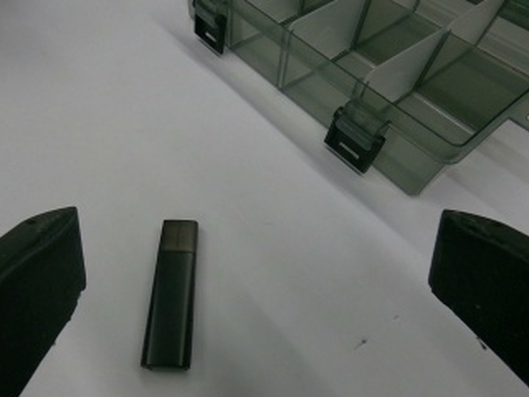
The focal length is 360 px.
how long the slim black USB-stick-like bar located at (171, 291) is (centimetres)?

Around 6.0 cm long.

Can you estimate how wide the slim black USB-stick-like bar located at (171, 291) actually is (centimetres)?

I'd estimate 1.6 cm.

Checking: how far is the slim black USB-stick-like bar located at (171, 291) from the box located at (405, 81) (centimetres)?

About 16.4 cm apart.

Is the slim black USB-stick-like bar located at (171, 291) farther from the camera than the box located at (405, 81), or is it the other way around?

The box is the more distant one.

